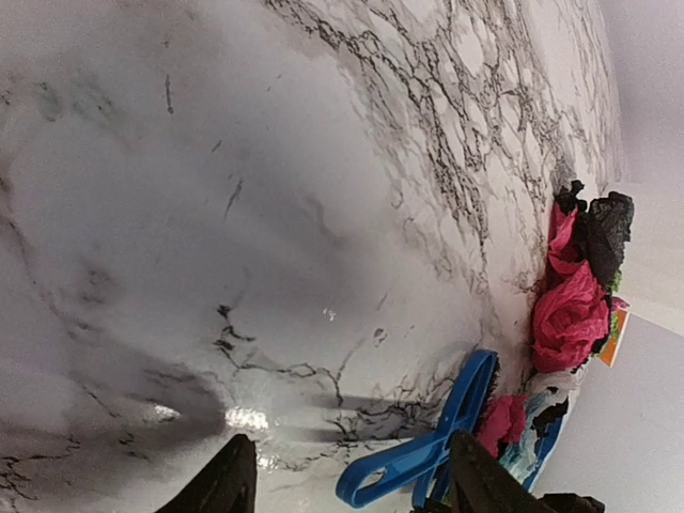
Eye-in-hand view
- Pixel (398, 133) and pixel (214, 270): which of them is farther from the lens?
= pixel (398, 133)
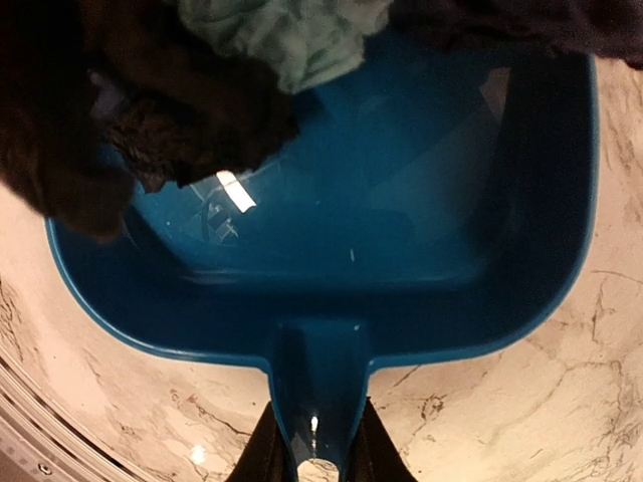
- Pixel (602, 177) and pixel (513, 451): which of them is farther from the lens?
= pixel (513, 451)
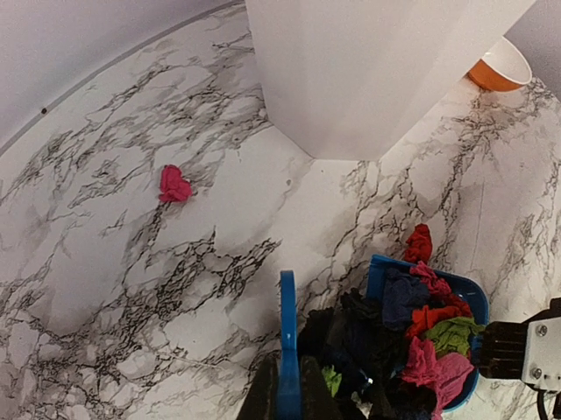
- Pixel (462, 299) and pixel (439, 65): which of them is farther from the lens?
= pixel (462, 299)
